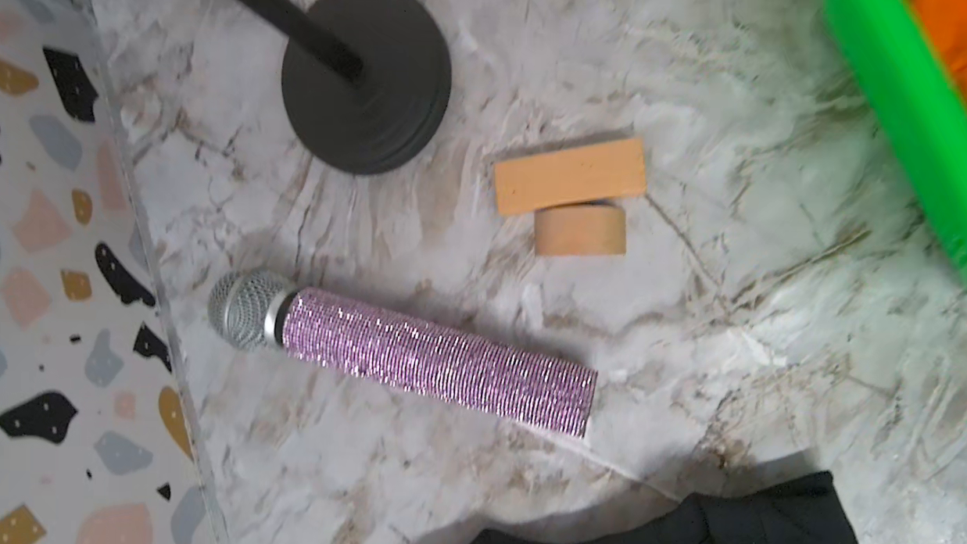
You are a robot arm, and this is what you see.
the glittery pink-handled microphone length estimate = 23 cm
